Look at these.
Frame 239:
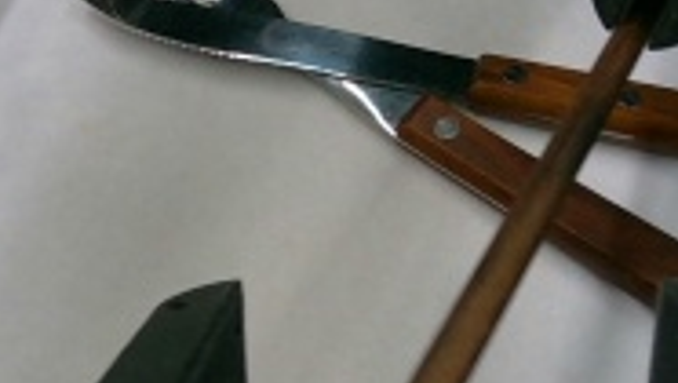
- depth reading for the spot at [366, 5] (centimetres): 21.7
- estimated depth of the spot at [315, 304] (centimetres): 17.8
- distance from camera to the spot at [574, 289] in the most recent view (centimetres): 17.4
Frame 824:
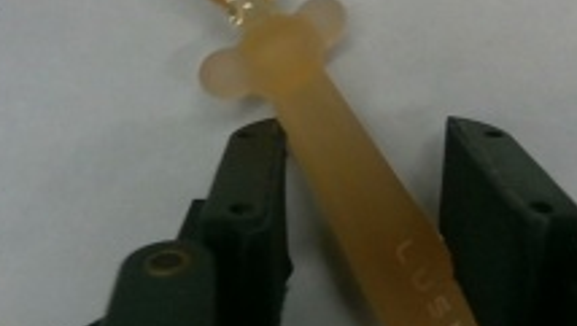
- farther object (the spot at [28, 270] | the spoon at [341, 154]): spot at [28, 270]
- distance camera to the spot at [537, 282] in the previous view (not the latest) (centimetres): 17.6
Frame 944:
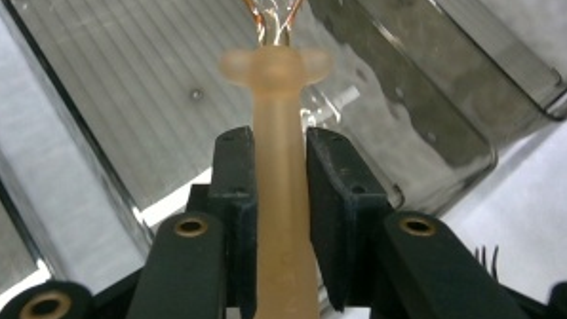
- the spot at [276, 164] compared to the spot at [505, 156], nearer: spot at [276, 164]
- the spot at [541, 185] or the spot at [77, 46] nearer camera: spot at [77, 46]
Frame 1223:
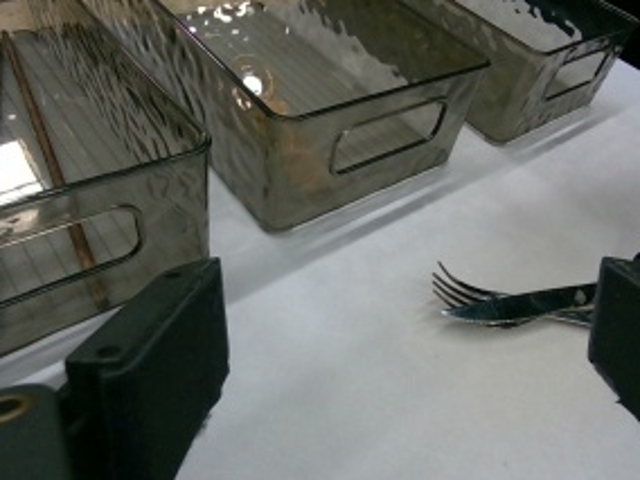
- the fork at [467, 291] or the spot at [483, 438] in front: spot at [483, 438]
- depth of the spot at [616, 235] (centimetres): 30.9
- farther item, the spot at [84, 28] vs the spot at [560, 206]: spot at [560, 206]
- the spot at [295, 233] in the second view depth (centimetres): 10.8
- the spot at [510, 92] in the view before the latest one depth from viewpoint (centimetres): 22.7
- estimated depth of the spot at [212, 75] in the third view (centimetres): 25.9
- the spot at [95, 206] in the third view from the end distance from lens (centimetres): 11.0
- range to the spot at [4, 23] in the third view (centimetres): 23.2
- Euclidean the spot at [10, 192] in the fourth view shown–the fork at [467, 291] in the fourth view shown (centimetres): 24.4
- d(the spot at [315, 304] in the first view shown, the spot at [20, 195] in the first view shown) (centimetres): 7.8
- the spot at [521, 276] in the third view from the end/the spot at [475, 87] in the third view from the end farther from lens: spot at [475, 87] in the third view from the end
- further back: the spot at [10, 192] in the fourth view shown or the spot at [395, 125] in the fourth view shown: spot at [395, 125] in the fourth view shown
